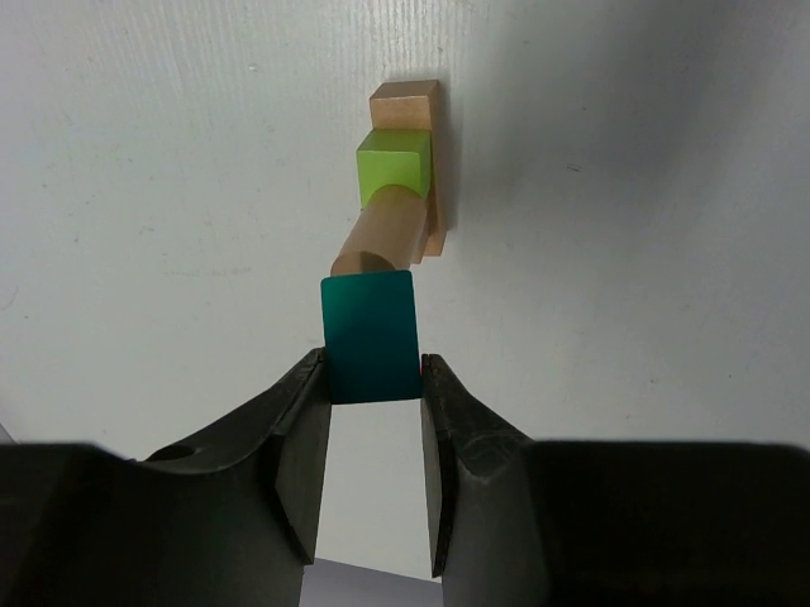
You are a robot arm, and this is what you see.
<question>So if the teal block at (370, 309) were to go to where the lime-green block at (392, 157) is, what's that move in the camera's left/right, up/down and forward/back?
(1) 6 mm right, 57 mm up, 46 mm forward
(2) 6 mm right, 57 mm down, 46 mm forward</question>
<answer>(1) 6 mm right, 57 mm up, 46 mm forward</answer>
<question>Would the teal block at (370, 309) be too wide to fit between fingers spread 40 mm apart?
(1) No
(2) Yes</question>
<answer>(1) No</answer>
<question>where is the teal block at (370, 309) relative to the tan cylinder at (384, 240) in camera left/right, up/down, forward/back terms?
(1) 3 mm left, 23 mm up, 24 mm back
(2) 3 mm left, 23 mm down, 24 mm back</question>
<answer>(2) 3 mm left, 23 mm down, 24 mm back</answer>
